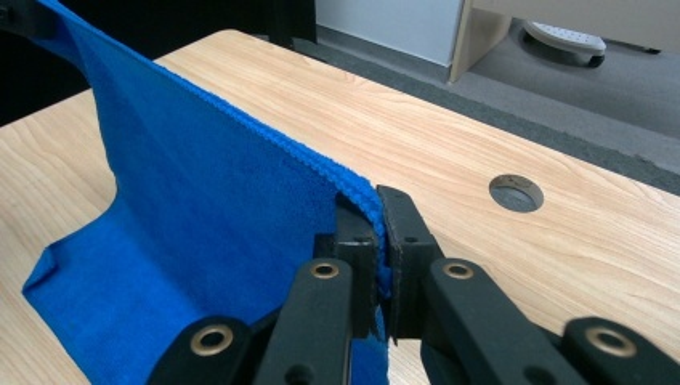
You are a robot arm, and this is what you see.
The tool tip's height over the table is 17 cm.
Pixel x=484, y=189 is 0 cm above the table.
